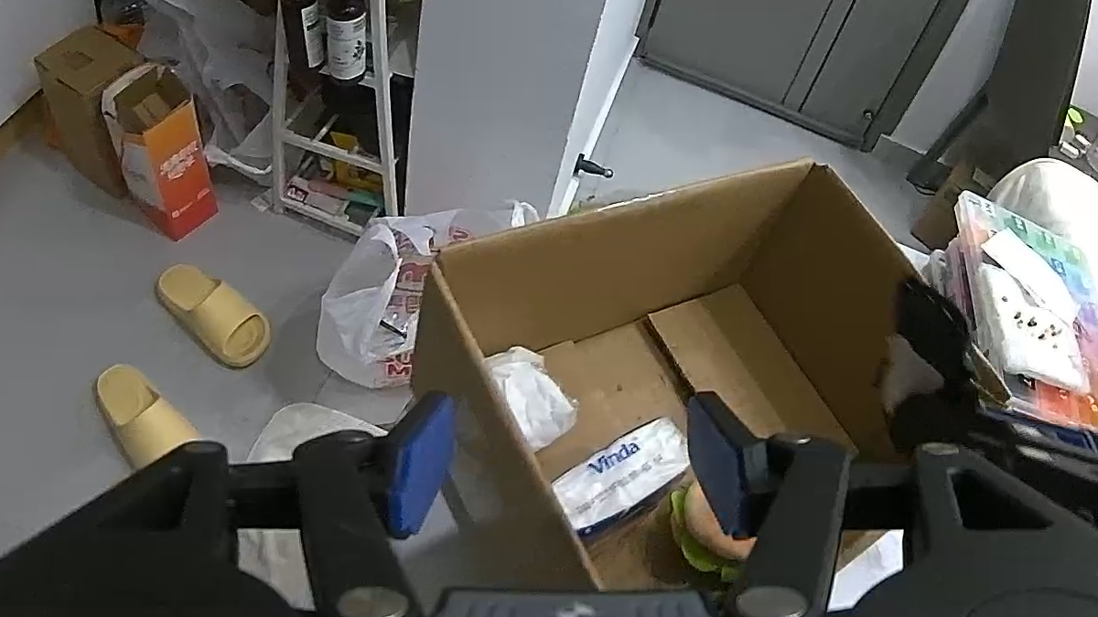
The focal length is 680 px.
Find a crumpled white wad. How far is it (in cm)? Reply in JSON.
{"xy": [529, 388], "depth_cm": 27.2}
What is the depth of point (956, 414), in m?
0.16
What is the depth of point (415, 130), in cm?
104.2
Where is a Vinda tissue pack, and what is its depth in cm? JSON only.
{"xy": [627, 470], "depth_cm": 21.0}
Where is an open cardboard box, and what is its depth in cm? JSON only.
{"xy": [818, 275], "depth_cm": 33.3}
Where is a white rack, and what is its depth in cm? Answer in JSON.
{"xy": [385, 95], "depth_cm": 98.0}
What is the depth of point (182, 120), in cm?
100.3
